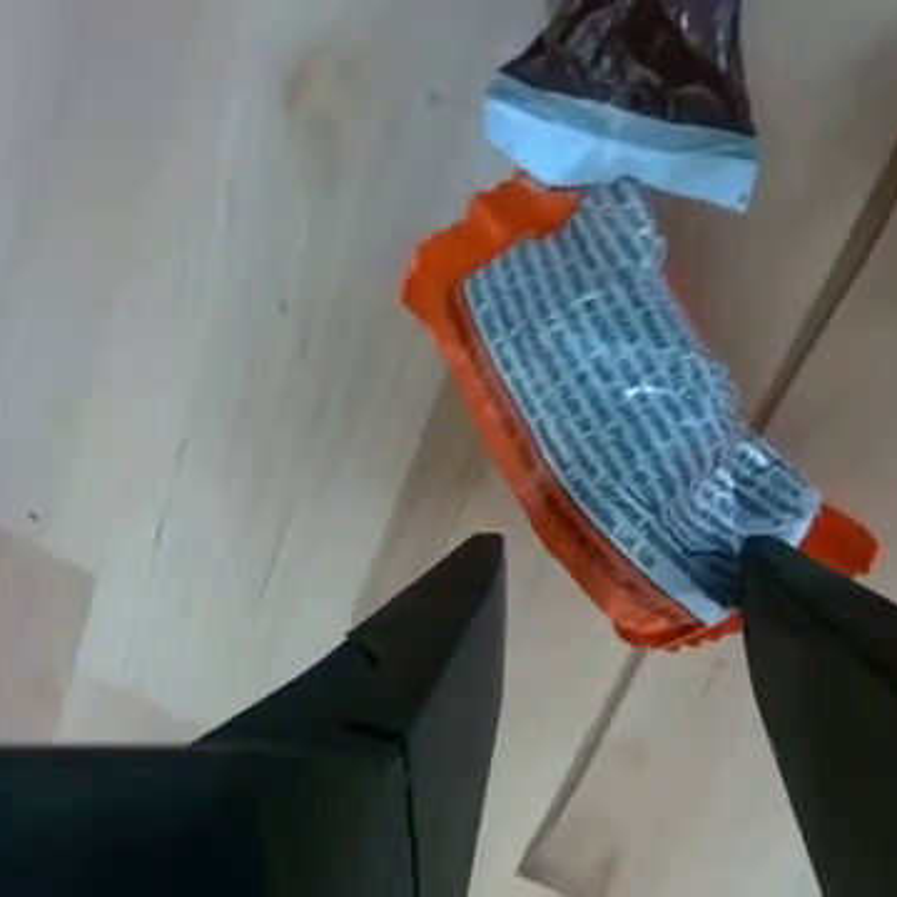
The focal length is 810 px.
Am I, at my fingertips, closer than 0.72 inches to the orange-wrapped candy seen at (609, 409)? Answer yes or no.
No
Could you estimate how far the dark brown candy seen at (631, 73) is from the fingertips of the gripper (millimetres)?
63
